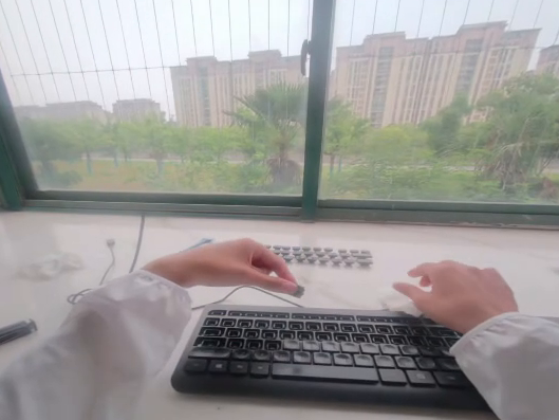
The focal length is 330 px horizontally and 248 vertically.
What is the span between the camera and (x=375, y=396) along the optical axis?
0.255 meters

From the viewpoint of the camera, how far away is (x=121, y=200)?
1.128 meters

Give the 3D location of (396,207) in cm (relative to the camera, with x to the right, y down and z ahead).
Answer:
(30.6, -0.4, 88.5)

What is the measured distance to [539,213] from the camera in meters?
0.855

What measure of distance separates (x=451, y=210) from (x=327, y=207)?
0.316 metres

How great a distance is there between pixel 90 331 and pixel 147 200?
3.158 feet

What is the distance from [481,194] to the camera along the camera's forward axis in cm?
664.5

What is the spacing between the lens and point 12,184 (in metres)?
1.024

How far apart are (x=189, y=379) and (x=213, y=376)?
0.070 ft

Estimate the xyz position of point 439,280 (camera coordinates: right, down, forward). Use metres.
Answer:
(0.161, 0.094, 0.330)

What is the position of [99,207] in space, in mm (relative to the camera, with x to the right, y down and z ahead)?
(-590, -12, 1053)

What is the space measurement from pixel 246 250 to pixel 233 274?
3.9cm

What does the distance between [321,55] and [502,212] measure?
659mm

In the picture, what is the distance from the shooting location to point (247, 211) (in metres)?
1.001

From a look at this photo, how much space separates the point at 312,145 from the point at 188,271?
0.608 m

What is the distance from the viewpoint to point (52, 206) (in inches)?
42.06

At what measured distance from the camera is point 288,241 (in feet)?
2.253

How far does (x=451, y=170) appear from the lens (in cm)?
490.4

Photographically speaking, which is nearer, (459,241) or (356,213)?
(459,241)
